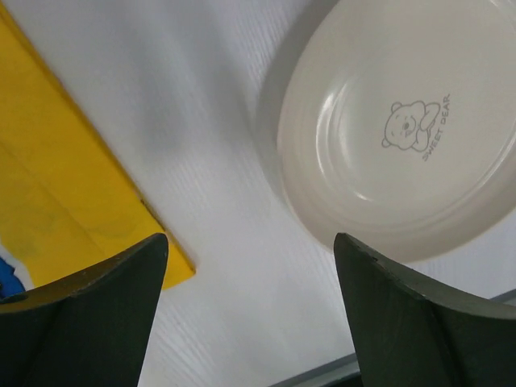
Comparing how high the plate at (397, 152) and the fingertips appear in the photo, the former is higher.
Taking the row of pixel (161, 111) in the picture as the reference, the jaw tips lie below it.
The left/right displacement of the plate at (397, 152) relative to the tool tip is 0.10 metres right.
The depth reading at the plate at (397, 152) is 0.22 metres.
